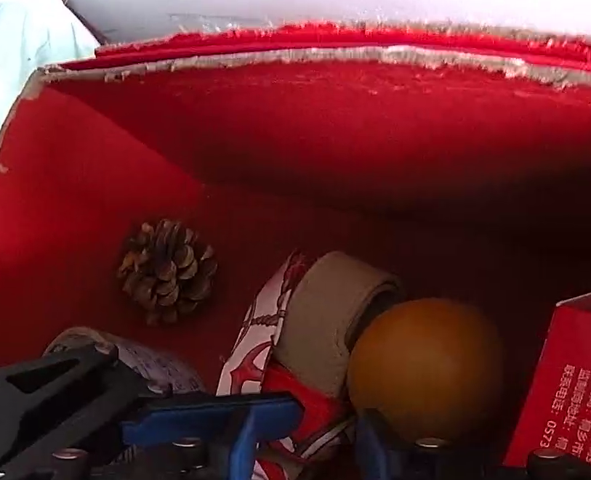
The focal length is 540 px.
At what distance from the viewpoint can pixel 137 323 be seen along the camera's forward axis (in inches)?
11.86

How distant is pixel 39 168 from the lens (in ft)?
0.828

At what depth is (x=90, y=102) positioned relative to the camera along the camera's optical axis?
253mm

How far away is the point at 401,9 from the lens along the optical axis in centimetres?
25.8

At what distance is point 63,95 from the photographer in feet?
0.818

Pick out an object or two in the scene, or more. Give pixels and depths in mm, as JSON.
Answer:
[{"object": "pine cone", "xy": [166, 272], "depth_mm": 287}, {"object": "orange ball", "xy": [427, 370], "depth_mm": 166}, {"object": "red cardboard box", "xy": [453, 156], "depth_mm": 155}]

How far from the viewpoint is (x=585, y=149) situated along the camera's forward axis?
114mm

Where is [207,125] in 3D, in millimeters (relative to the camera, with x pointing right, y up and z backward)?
(-37, 49, -224)

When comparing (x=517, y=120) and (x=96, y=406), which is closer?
(x=517, y=120)

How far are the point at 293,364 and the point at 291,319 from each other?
19 mm

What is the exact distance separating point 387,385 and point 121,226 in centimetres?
19.5

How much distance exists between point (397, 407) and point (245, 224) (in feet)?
0.513

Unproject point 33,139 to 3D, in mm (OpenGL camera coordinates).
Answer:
(-132, 53, -245)

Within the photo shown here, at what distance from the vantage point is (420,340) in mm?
170

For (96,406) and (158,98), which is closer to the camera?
(96,406)

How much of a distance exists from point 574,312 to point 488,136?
50 mm

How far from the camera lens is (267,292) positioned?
0.230 meters

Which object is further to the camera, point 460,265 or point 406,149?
point 460,265
